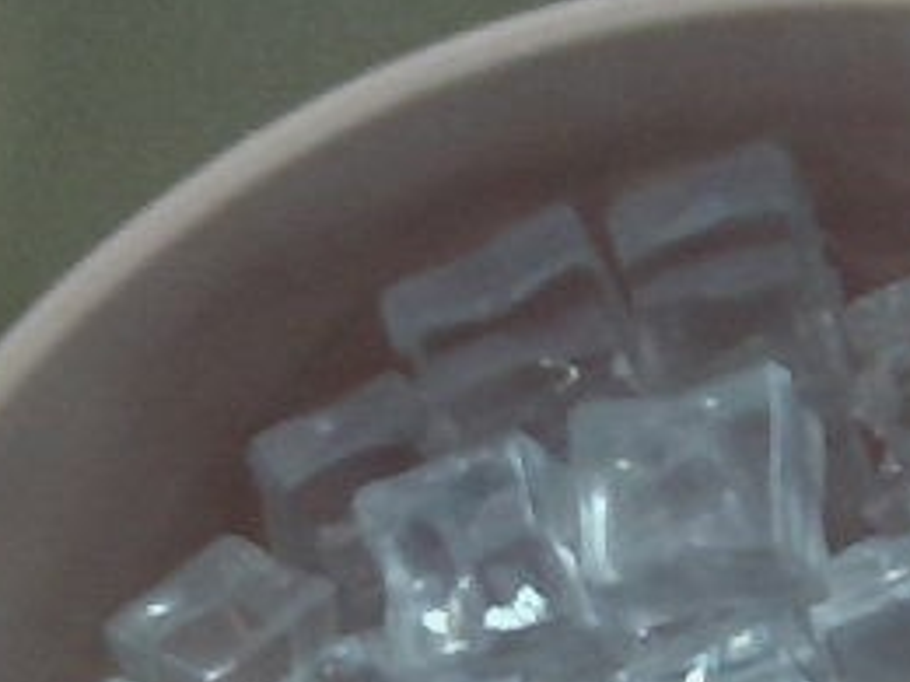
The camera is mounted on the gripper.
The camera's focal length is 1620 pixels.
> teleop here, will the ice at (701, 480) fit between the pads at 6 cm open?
yes
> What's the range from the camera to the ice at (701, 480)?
17.3 cm
